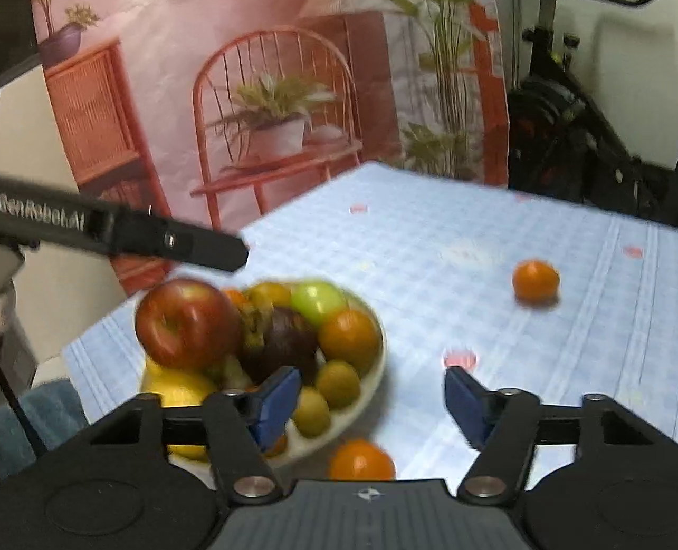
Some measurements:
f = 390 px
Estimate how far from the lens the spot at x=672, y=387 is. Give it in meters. Roughly 0.193 m from the viewpoint.
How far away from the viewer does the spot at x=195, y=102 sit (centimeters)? About 81.6 cm.
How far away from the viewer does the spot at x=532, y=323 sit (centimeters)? It's roughly 28.6 cm from the lens.
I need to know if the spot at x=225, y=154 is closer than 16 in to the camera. Nope.
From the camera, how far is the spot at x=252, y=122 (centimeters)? The spot at x=252, y=122 sits about 88.9 cm away.
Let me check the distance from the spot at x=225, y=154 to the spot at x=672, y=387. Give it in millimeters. Around 951 mm.
